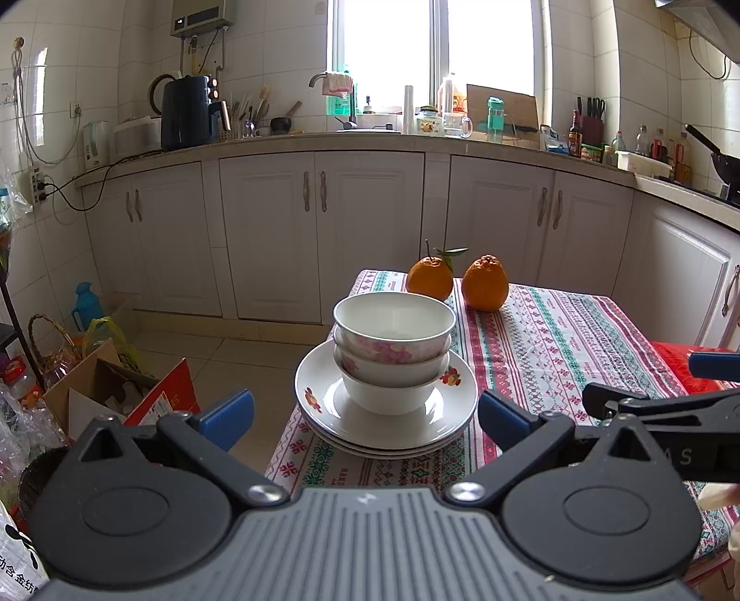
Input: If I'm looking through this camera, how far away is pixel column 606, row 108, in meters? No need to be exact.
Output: Maybe 1.11 m.
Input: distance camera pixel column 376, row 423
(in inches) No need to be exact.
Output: Around 12 in.
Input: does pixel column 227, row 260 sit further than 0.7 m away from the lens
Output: yes
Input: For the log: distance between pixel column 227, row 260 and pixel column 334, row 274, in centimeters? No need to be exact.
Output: Somewhere around 44 cm.
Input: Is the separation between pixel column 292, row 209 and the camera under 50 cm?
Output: no
